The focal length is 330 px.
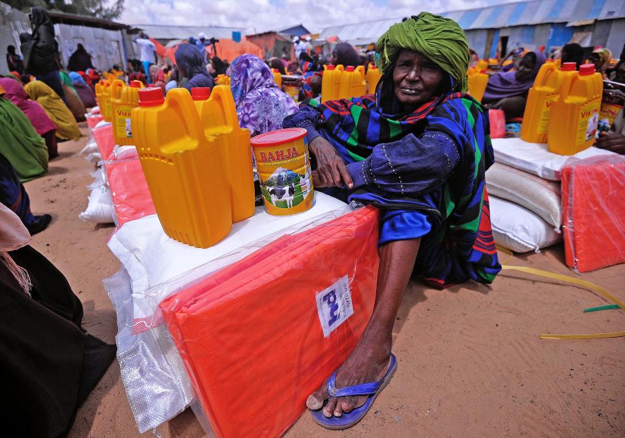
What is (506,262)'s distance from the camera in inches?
90.1

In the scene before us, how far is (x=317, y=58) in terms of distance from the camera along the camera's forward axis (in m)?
11.0

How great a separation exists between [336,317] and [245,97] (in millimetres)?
2165

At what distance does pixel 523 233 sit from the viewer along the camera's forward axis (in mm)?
2270

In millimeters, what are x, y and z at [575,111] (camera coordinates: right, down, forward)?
(1686, -690, 2145)

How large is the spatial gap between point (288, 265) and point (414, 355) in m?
0.88

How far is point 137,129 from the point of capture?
1.00 m

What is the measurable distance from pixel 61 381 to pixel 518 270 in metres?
2.51

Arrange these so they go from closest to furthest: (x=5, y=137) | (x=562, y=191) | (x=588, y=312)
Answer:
(x=588, y=312) < (x=562, y=191) < (x=5, y=137)

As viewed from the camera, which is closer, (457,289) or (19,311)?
(19,311)

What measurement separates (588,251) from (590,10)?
734 inches

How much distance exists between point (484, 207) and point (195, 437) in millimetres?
1796

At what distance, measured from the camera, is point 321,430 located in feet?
4.13

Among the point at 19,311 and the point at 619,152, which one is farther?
the point at 619,152

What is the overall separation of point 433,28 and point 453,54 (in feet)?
0.50

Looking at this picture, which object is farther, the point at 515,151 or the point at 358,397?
the point at 515,151

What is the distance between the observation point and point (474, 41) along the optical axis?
18.9 metres

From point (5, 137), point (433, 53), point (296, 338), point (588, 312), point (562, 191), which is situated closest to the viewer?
point (296, 338)

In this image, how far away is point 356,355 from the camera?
4.39 ft

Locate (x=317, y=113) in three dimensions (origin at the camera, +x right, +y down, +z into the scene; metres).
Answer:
(0.03, -0.59, 1.86)

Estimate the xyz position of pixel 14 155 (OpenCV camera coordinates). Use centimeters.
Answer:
(-387, -83, 433)

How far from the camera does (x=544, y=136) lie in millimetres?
2543

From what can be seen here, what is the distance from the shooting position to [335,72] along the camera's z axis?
4.11m
